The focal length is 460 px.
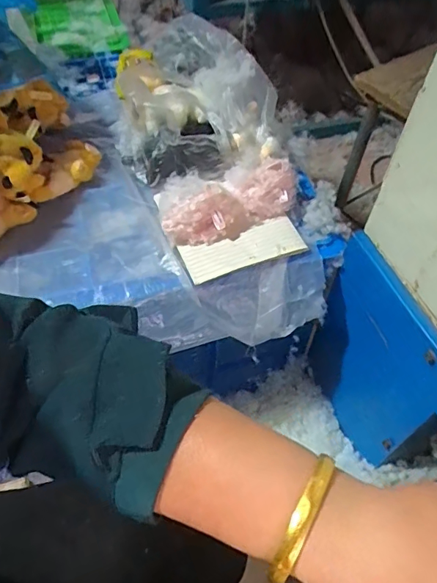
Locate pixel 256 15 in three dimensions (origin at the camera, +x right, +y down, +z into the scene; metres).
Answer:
(0.104, -0.758, 1.271)

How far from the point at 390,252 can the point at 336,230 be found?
100 millimetres

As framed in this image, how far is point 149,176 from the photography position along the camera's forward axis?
740mm

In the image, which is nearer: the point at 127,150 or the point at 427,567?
the point at 427,567

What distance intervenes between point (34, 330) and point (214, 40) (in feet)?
2.262

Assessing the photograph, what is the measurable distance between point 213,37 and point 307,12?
26.31 inches

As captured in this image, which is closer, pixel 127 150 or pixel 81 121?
pixel 127 150

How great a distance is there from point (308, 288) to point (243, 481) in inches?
18.85

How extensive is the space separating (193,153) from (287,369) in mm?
442

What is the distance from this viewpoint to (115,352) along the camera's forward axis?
0.814 feet

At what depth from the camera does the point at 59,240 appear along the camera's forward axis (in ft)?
2.226

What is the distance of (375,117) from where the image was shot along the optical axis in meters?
1.057

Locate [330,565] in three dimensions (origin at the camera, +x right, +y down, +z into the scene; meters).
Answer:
(0.047, 0.114, 0.193)

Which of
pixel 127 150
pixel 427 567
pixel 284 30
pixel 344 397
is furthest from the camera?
pixel 284 30

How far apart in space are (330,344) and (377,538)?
2.154ft

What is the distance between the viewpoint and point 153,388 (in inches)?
9.30

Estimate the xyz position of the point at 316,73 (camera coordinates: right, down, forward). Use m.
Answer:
(0.337, -0.749, 1.594)

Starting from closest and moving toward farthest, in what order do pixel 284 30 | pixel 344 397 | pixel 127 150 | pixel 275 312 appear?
pixel 275 312 → pixel 127 150 → pixel 344 397 → pixel 284 30

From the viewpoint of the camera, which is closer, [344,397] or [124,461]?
[124,461]

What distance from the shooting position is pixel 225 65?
0.742m

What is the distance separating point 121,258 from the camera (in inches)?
25.45

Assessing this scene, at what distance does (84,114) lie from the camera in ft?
2.843

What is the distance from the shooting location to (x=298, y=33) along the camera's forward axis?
1.377 m
